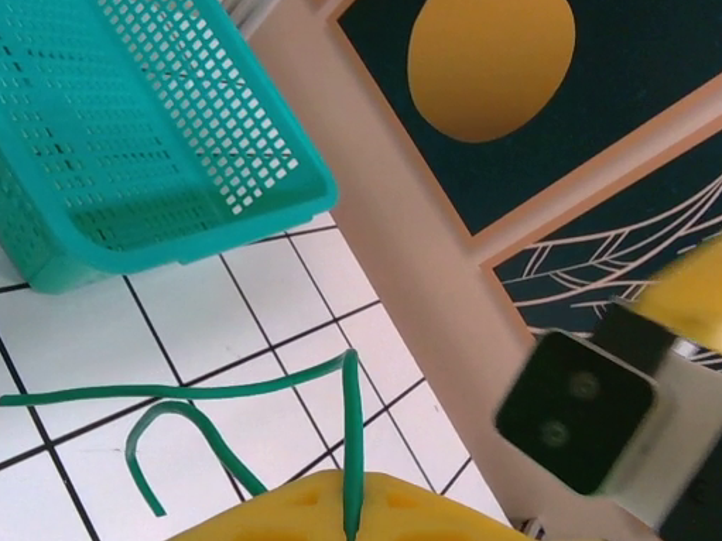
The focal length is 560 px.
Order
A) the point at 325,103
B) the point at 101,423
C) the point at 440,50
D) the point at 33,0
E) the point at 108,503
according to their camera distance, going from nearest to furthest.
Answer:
the point at 108,503
the point at 101,423
the point at 33,0
the point at 440,50
the point at 325,103

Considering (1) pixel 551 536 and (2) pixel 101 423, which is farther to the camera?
(1) pixel 551 536

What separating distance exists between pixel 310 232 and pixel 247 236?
24.4 cm

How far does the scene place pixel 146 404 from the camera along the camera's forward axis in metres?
0.365

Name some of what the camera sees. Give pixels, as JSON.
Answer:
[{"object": "green cable", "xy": [353, 421]}]

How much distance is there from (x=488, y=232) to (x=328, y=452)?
0.307 metres

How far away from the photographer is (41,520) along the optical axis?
0.286 meters

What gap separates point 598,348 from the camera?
174 mm

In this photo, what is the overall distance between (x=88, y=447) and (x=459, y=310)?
0.441 meters

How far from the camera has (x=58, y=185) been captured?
403 mm

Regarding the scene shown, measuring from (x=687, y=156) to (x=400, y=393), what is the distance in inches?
13.82

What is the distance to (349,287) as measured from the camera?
0.608 meters

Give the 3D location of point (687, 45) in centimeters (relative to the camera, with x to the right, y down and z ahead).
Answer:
(28.8, -19.8, 50.8)

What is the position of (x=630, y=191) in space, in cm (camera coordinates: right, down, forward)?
(26.1, -7.6, 55.0)

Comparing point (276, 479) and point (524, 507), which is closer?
point (276, 479)

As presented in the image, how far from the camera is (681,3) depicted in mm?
506

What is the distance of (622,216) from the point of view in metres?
0.557

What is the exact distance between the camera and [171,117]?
0.512 metres
